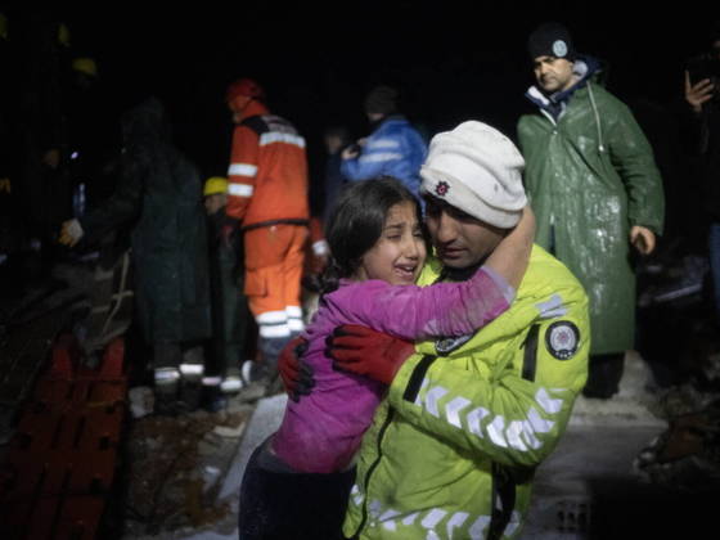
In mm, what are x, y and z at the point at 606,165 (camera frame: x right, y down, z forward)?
(1609, -685, 4046)

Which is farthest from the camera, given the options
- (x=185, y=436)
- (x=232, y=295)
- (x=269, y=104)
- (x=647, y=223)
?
(x=269, y=104)

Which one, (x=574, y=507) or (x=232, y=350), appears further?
(x=232, y=350)

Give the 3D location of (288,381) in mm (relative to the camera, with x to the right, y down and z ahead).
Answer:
(-217, 339, 1909)

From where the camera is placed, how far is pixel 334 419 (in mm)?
1803

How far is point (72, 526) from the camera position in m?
3.10

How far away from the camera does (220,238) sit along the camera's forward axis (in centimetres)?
556

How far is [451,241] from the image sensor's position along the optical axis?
164cm

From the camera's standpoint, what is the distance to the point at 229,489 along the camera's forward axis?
3.72m

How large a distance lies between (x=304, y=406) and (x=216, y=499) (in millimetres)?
2164

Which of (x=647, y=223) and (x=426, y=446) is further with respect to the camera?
(x=647, y=223)

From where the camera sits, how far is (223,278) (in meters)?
5.82

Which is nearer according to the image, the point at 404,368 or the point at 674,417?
the point at 404,368

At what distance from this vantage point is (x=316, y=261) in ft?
23.1

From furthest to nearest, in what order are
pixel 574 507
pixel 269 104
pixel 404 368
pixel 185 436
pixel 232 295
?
pixel 269 104
pixel 232 295
pixel 185 436
pixel 574 507
pixel 404 368

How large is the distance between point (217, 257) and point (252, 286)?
535 mm

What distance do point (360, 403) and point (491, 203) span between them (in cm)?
70

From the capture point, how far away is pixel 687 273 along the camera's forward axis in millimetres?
5953

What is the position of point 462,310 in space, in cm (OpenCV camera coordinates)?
(25, 10, 150)

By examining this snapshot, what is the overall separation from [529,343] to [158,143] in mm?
4115

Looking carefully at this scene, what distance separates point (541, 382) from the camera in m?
1.43

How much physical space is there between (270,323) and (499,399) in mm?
4167

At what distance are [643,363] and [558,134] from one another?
2.12 metres
